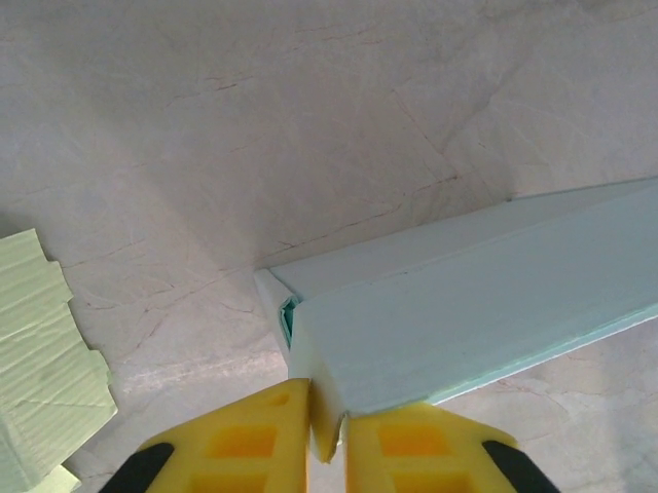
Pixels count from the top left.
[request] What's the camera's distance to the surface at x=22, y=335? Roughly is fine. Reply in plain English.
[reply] From the viewpoint of this photo, the surface at x=22, y=335 is 16cm away.
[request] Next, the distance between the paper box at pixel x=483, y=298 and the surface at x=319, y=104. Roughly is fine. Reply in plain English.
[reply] As the crow flies, the paper box at pixel x=483, y=298 to the surface at x=319, y=104 is 13cm.
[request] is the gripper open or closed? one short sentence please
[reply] it looks closed or nearly closed, with the finger tips almost touching.
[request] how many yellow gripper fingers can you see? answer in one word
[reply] two
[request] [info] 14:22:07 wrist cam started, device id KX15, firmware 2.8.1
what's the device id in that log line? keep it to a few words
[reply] it's KX15
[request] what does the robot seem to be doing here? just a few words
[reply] handling a pale blue box
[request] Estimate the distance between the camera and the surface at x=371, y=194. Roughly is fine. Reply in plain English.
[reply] In camera coordinates, the surface at x=371, y=194 has a depth of 21cm.
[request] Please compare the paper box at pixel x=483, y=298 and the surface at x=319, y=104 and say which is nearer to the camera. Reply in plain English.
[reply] Between the paper box at pixel x=483, y=298 and the surface at x=319, y=104, the one closer to the camera is the paper box at pixel x=483, y=298.
